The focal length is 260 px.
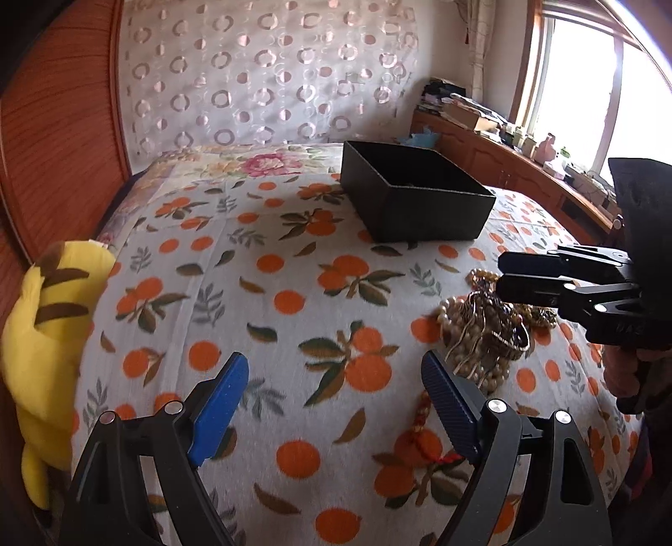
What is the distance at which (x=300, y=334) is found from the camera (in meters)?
0.156

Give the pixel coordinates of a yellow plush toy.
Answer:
(46,336)

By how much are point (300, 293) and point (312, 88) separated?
2.041m

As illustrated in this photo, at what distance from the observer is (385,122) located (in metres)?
1.863

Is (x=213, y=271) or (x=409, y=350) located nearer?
(x=409, y=350)

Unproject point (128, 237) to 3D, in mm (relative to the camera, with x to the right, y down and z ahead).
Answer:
(-219, -52, 205)

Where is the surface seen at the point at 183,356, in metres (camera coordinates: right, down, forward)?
(-0.092, 0.043, 0.133)

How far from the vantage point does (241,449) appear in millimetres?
104

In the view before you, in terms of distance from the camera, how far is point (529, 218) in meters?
0.336

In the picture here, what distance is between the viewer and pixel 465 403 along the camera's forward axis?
0.073 m

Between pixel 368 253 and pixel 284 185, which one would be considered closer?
pixel 368 253

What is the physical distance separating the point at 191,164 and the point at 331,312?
3.725 ft

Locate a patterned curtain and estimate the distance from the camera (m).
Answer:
(269, 76), 1.379 m

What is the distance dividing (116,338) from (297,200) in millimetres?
219

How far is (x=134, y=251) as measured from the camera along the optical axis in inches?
7.51

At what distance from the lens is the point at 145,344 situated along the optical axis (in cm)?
13.3

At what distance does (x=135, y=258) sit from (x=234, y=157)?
1086 millimetres

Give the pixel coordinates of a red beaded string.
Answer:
(421, 418)

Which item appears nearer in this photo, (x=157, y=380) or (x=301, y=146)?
(x=157, y=380)

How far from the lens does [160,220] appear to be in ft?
0.744

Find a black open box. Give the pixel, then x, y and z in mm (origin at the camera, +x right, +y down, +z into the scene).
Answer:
(414,198), at (64, -71, 194)
